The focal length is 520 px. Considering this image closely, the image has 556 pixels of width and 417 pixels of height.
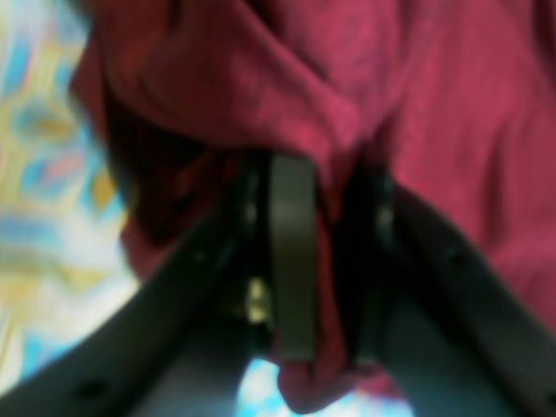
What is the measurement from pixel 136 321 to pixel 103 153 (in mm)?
127

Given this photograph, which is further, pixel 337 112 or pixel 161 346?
pixel 337 112

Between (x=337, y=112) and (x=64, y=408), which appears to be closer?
(x=64, y=408)

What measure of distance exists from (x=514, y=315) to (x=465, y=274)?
0.010 metres

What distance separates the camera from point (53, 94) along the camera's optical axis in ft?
0.611

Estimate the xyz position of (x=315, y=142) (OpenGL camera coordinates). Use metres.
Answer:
(0.008, 0.014, -0.111)

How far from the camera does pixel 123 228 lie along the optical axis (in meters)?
0.184

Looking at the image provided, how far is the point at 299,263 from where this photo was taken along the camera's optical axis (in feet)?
0.322

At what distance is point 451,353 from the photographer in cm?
6.9

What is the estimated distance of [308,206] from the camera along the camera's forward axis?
0.098 meters

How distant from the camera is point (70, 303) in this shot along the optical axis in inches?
7.06

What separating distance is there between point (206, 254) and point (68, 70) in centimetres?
13.1

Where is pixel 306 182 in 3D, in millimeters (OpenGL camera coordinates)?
(6, 5, -100)

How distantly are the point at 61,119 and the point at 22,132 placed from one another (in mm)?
13

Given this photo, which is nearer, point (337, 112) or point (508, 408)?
point (508, 408)

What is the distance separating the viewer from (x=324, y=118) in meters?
0.113

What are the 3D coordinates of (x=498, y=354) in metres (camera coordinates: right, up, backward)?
(0.027, -0.018, -0.061)

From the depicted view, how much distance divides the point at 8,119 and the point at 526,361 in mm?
177

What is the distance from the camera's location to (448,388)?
71mm

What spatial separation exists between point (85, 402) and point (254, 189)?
0.053 metres

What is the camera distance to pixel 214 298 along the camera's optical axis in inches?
3.14
